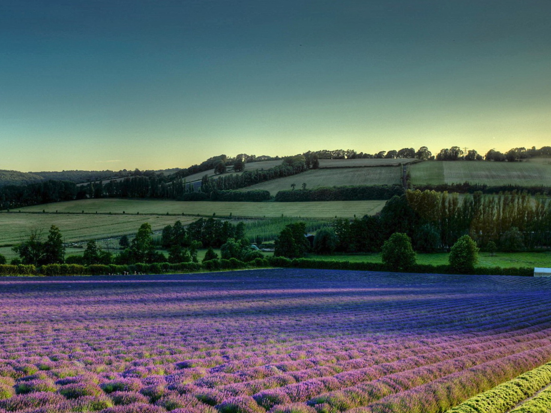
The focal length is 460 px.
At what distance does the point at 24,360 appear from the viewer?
12.1 m

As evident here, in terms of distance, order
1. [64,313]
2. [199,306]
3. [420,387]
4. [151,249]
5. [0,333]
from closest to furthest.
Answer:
[420,387]
[0,333]
[64,313]
[199,306]
[151,249]

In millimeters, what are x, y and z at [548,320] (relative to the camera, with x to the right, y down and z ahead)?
(16176, 7111, 30849)

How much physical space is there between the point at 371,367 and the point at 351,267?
196 feet

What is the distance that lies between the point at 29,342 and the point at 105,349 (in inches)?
127

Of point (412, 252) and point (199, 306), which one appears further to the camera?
point (412, 252)

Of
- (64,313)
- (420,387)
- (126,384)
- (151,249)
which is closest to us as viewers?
(126,384)

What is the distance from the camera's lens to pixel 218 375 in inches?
471

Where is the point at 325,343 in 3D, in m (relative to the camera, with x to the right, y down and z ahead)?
(1.87, 5.42, 18.20)

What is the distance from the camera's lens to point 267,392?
34.8 ft

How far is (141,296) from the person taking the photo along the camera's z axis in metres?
32.9

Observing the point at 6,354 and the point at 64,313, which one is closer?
the point at 6,354

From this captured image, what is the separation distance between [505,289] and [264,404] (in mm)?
51196

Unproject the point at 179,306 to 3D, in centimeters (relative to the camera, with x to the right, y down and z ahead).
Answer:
(-628, 657, 2893)

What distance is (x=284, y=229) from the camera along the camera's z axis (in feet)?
265

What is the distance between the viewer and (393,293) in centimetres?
4492

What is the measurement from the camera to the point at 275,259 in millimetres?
74390

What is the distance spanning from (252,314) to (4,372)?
1739 cm

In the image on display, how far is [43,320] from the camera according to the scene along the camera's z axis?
21004 mm

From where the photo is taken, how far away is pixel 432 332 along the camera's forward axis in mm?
23166

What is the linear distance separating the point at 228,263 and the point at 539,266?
48889 mm

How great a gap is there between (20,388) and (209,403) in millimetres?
4371

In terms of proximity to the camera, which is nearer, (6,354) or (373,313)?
(6,354)
